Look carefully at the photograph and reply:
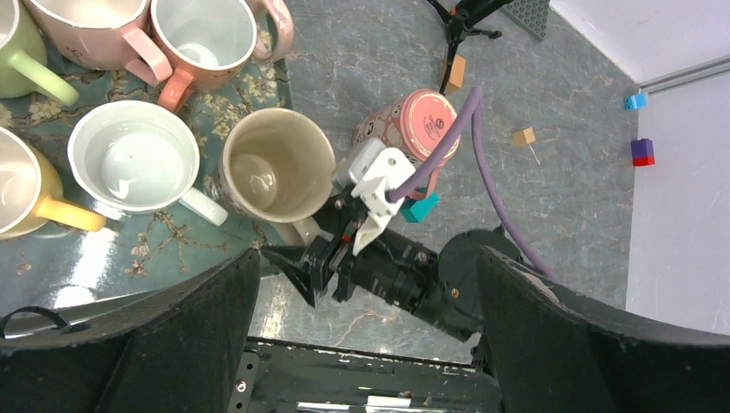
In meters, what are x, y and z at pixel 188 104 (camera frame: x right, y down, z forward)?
(-0.193, -0.109, 0.391)

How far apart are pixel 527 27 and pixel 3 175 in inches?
30.69

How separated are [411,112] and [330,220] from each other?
146mm

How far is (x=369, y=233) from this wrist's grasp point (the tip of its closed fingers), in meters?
0.11

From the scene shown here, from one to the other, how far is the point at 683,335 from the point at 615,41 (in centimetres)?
99.4

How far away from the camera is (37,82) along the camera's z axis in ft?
0.87

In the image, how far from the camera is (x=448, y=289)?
0.724 feet

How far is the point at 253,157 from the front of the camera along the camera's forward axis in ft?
1.35

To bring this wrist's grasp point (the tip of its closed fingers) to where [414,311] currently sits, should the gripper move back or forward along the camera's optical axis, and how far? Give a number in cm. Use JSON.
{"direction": "forward", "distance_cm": 15.2}

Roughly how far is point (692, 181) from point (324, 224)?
2.813 ft

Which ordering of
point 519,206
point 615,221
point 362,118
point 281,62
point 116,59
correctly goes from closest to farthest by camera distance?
point 116,59, point 281,62, point 362,118, point 519,206, point 615,221

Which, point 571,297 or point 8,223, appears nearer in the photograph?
point 571,297

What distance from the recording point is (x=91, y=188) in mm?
274

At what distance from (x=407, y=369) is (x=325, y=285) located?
28.2 centimetres

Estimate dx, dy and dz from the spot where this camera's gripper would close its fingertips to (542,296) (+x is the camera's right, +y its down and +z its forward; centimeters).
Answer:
(4.5, 0.4, -5.6)

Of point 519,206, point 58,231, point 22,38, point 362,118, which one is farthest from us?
point 519,206

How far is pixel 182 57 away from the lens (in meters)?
0.29

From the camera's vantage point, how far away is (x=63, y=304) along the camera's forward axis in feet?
1.08

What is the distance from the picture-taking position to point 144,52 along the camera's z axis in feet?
0.92

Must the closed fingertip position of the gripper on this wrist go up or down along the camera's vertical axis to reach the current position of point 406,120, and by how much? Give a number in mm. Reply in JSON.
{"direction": "up", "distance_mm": 111}

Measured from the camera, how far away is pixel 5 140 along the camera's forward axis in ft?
0.86

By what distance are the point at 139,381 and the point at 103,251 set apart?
1.126 ft

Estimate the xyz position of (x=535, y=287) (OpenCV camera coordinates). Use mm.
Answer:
(44, 21, 99)

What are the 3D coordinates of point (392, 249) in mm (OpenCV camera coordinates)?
(18, 34, 299)

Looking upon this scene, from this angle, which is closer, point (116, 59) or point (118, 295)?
point (116, 59)

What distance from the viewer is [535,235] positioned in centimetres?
66.8

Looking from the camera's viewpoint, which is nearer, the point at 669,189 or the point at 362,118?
the point at 362,118
